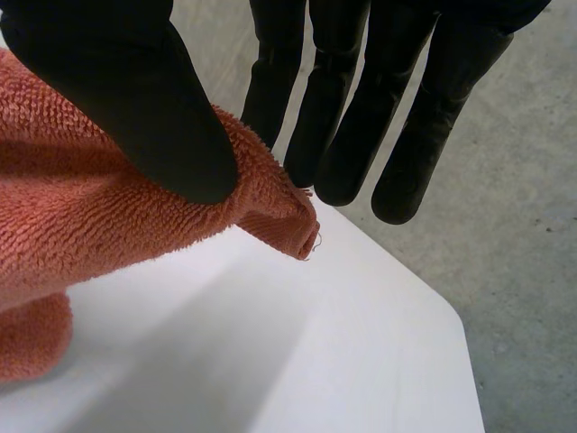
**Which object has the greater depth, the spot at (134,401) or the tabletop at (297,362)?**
The tabletop at (297,362).

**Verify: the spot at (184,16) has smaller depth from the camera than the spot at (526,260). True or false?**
False.

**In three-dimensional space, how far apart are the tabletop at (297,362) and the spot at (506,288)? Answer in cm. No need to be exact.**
Around 50 cm.

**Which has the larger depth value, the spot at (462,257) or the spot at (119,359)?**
The spot at (462,257).

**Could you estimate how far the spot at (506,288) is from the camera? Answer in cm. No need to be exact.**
Around 63 cm.

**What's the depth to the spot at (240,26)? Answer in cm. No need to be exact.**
Around 68 cm.

